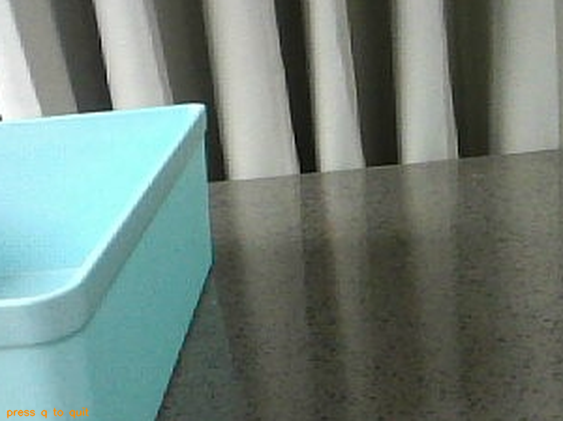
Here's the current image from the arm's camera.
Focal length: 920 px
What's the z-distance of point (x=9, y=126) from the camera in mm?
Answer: Point (x=9, y=126) sits about 578mm away.
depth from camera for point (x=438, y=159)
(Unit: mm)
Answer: Close to 780mm.
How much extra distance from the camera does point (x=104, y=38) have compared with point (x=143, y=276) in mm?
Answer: Estimated 393mm.
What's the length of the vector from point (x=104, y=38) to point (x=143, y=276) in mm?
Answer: My estimate is 438mm.
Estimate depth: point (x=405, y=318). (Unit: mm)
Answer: Maybe 483mm.
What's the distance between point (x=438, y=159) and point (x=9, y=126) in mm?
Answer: 362mm or so.
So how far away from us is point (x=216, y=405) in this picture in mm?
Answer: Looks like 419mm.
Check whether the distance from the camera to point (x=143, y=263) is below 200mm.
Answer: No.
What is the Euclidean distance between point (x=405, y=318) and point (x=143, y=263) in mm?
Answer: Looks like 162mm.
